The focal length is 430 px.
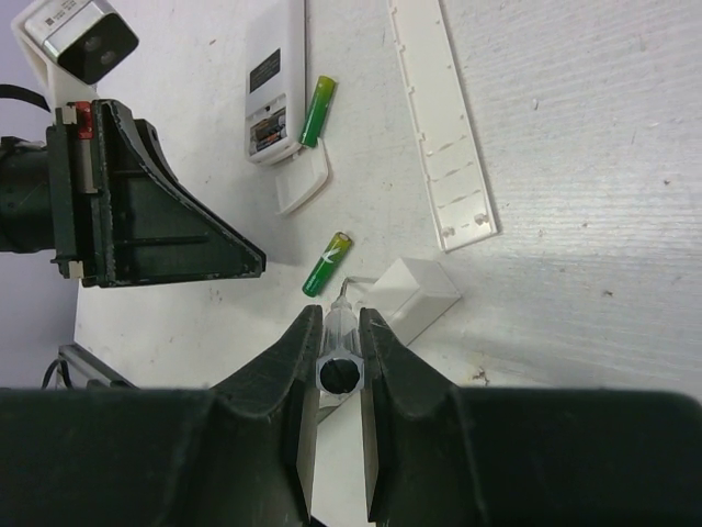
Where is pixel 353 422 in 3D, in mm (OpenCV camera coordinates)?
(3, 87, 234)

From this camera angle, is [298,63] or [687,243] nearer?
[687,243]

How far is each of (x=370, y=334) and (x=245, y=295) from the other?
0.224 metres

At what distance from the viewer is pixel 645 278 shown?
0.143 meters

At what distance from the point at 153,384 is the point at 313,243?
11.01 inches

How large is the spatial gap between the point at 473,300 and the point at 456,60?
0.113 meters

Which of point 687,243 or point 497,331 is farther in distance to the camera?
point 497,331

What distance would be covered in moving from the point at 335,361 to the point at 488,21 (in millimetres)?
171

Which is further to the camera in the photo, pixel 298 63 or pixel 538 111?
pixel 298 63

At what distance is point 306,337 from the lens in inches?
4.33

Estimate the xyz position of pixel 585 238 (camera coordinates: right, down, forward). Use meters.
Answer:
(0.087, -0.008, 0.158)

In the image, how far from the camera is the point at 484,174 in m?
0.188

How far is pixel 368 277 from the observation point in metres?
0.234

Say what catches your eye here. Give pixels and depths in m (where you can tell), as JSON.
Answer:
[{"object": "long white cover strip", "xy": [439, 122], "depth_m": 0.206}, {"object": "clear-handled screwdriver", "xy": [339, 350]}, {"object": "small white remote", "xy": [273, 93], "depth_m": 0.280}]

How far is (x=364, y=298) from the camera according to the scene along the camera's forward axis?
200 millimetres

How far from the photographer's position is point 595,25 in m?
0.160

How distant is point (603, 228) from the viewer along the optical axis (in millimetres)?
154

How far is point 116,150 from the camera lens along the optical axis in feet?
0.764
